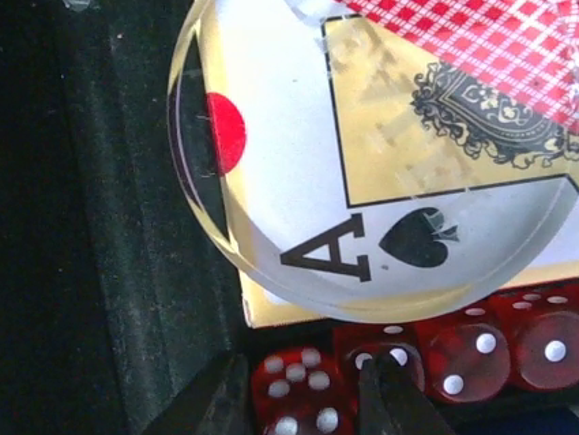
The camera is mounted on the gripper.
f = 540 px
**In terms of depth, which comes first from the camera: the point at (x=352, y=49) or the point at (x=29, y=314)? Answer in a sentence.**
Weighing the point at (x=352, y=49) against the point at (x=29, y=314) for camera distance, the nearer is the point at (x=352, y=49).

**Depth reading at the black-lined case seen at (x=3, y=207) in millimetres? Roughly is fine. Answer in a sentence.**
Relative to the camera, the black-lined case seen at (x=3, y=207) sits at a depth of 96 mm.

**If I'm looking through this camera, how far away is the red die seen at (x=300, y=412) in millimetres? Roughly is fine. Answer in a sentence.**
Along the camera's viewing axis, the red die seen at (x=300, y=412) is 93 mm out.

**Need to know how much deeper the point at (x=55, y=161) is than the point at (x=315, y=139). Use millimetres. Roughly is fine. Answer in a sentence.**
The front-to-back separation from the point at (x=315, y=139) back to the point at (x=55, y=161) is 25 mm.

